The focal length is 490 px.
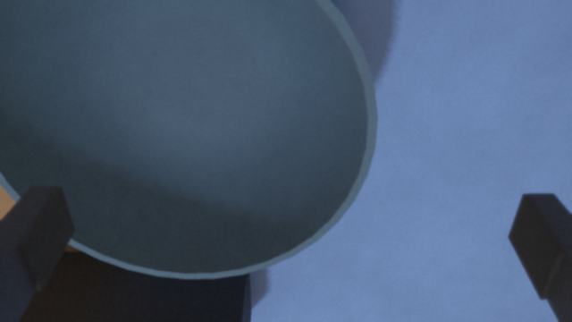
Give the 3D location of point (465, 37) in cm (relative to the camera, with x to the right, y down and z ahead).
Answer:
(6.8, -4.7, 18.5)

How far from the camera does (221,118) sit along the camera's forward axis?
20.1cm

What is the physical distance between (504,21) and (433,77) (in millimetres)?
32

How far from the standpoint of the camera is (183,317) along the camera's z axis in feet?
0.702

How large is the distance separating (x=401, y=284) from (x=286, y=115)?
4.82 inches

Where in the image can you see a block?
[134,295]

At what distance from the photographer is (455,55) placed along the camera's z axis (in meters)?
0.190

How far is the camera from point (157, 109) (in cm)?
19.9

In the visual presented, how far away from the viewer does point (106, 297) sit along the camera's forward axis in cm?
22.3

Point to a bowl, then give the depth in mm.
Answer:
[187,126], 203 mm

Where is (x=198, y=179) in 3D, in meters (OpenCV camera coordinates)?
(-0.037, 0.008, 0.209)

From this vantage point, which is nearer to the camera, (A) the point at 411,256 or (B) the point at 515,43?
(B) the point at 515,43

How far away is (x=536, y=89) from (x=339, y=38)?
97 mm

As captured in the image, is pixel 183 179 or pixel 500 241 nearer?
pixel 183 179

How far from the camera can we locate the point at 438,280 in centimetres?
25.9

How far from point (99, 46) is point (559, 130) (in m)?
0.188

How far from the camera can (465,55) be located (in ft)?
0.621

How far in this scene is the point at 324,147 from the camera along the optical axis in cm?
18.5

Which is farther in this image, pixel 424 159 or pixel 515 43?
pixel 424 159
